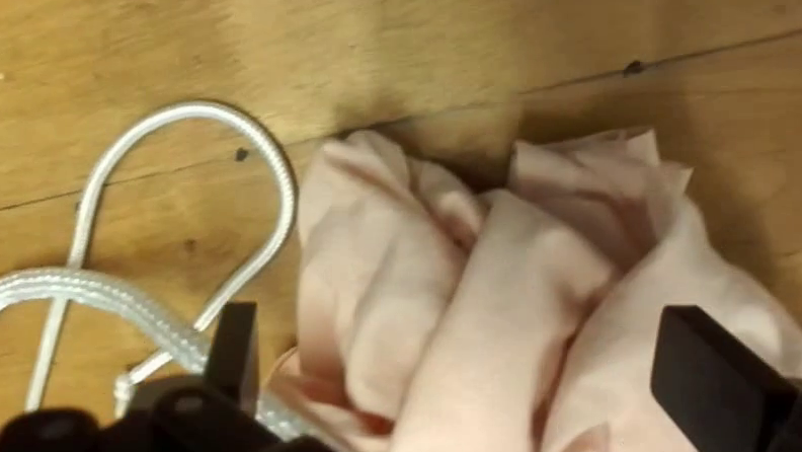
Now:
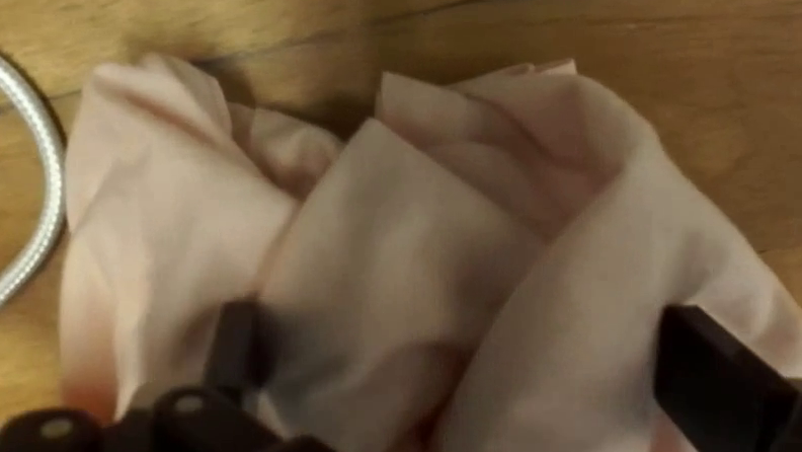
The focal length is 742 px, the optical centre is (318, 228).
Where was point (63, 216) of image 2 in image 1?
[293, 226]
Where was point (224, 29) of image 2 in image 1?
[403, 100]
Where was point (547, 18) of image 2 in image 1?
[637, 92]
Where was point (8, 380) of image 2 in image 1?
hidden
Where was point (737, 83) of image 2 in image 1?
[780, 136]
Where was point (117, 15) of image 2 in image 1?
[331, 91]
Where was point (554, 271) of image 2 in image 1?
[631, 282]
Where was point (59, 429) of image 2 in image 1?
on the gripper
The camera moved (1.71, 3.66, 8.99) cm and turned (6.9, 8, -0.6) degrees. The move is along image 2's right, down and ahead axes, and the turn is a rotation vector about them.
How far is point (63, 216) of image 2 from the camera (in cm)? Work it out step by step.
Match in image 1: (293, 226)
Lens distortion: small
Without the rotation = (293, 226) rotated by (-6.9, -8, 0.6) degrees = (187, 316)
Disparity in x = 187 - 63 = 124 px
Pixels from centre = 187 - 318 = -131 px
Depth = (focal length * move right - pixels from centre * move ahead) / disparity = (742 * 1.71 - (-131) * 8.99) / 124 = (1268.82 - (-1177.69)) / 124 = 2446.51 / 124 = 19.7 cm
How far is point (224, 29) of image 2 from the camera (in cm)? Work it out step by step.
Match in image 1: (403, 100)
Lens distortion: small
Without the rotation = (403, 100) rotated by (-6.9, -8, 0.6) degrees = (299, 192)
Disparity in y = 192 - 29 = 163 px
Pixels from centre = 192 - 228 = -36 px
Depth = (focal length * move down - pixels from centre * move ahead) / disparity = (742 * 3.66 - (-36) * 8.99) / 163 = (2715.72 - (-323.64)) / 163 = 3039.36 / 163 = 18.6 cm
